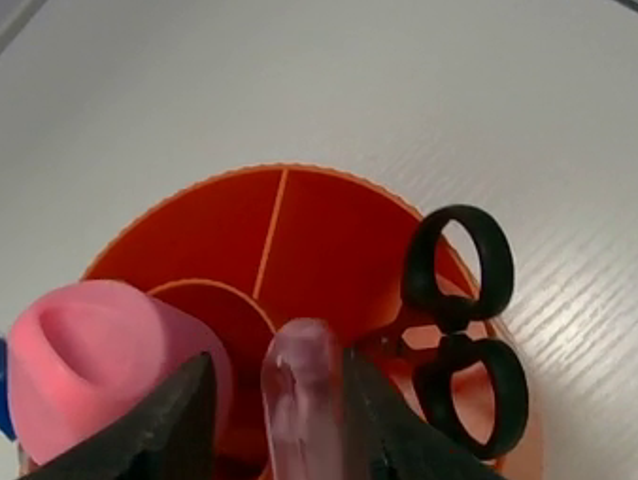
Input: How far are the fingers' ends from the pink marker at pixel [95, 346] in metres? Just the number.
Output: 0.036
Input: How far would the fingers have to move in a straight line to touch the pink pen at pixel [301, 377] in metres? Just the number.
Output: 0.006
